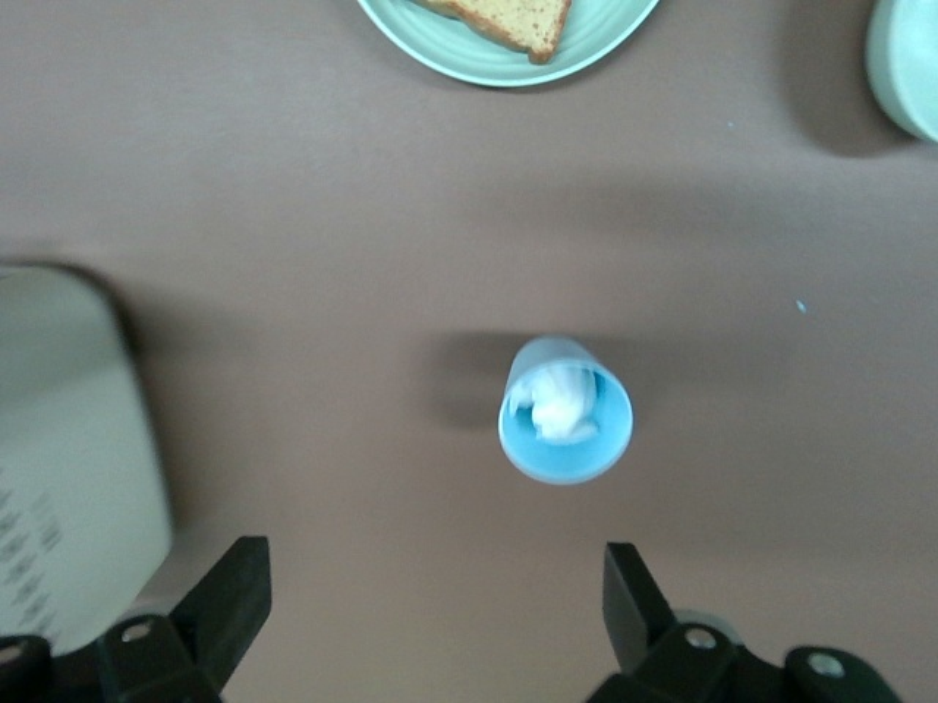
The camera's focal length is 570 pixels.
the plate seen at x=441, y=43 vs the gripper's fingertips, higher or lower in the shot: higher
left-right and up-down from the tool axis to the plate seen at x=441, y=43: 0.3 in left, 9.1 in up
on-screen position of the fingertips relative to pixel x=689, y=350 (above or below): below
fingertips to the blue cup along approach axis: 7.4 in
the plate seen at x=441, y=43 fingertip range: 11.6 in
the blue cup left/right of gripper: right
